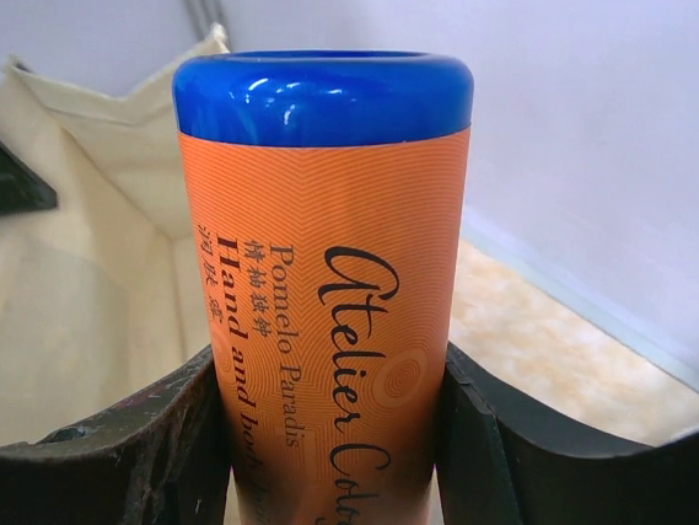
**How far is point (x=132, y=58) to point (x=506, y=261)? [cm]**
About 56.5 cm.

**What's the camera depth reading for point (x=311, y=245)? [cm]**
I'd estimate 7.8 cm.

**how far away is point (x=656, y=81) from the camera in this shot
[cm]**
About 35.3 cm from the camera.

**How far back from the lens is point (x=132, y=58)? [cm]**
The depth is 65.6 cm.

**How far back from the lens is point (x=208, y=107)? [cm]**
It's roughly 7.5 cm from the lens.

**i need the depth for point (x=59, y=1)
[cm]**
Close to 54.9 cm.

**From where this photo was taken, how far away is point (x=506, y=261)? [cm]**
Looks like 58.8 cm.

